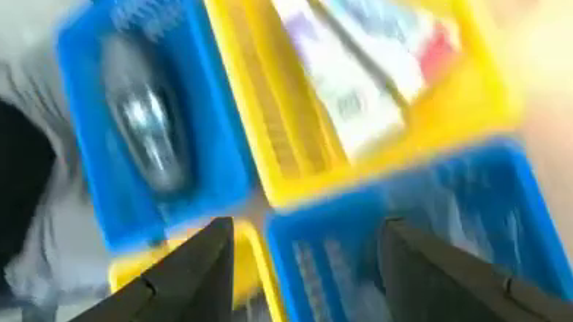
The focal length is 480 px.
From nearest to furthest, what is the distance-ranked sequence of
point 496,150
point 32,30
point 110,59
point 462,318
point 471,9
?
point 462,318, point 496,150, point 471,9, point 110,59, point 32,30

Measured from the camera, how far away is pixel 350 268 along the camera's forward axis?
9.77 inches

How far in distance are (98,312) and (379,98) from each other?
19.7 centimetres

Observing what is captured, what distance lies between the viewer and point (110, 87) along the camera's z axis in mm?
289

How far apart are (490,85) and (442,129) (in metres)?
0.029

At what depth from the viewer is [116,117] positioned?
292 millimetres

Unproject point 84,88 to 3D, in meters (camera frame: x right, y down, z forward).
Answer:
(-0.131, -0.047, 0.299)

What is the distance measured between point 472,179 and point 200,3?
15.7 centimetres

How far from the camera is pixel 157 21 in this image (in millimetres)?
307

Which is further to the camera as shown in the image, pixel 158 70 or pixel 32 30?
pixel 32 30

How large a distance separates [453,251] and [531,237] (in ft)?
0.430

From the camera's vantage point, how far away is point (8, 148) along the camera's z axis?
0.709m

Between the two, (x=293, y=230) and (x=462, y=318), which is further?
(x=293, y=230)

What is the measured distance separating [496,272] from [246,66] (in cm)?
18.4

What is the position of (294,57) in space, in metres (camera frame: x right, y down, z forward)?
(0.004, -0.058, 0.268)

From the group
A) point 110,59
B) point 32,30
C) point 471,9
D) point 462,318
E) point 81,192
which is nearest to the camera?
point 462,318

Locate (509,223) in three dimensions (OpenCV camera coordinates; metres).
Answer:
(0.097, 0.027, 0.213)

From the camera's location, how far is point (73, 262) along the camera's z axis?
718mm

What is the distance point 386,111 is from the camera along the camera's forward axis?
238 millimetres

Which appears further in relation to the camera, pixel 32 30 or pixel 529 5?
pixel 32 30

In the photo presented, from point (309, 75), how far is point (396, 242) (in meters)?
0.167

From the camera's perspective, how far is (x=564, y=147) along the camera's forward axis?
8.22 inches

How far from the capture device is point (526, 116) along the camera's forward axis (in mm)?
216
